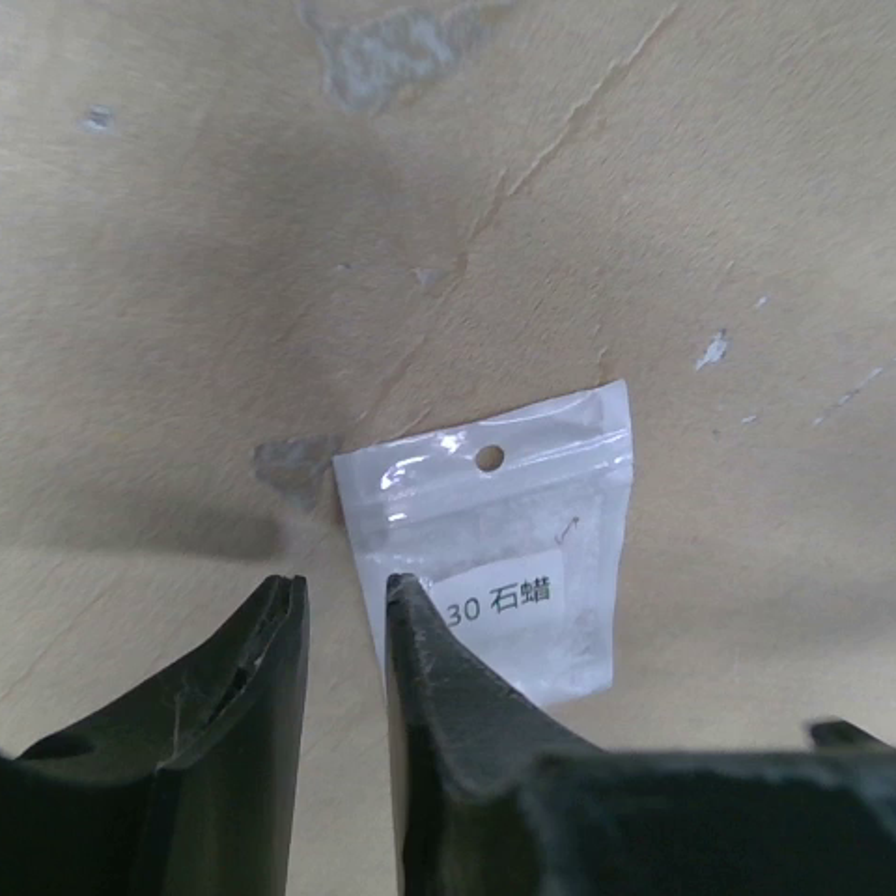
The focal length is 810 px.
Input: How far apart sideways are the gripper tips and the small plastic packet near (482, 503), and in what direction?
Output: Estimate: 1.1 inches right.
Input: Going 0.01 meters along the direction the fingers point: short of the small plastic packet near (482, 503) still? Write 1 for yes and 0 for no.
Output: 1
